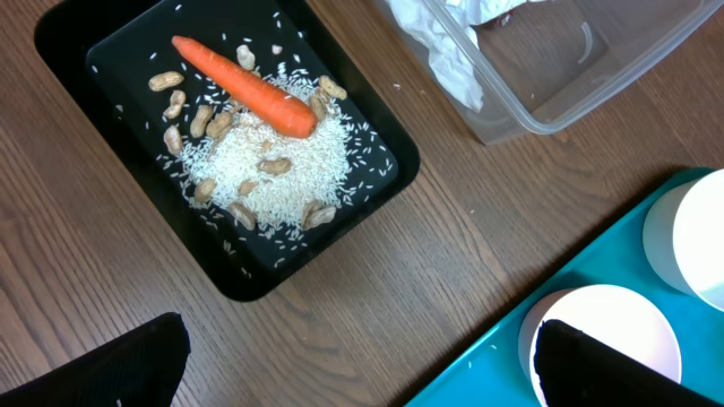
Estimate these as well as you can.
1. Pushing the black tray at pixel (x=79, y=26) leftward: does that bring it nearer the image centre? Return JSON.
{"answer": "no"}
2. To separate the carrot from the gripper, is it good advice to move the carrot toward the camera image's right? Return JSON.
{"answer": "no"}
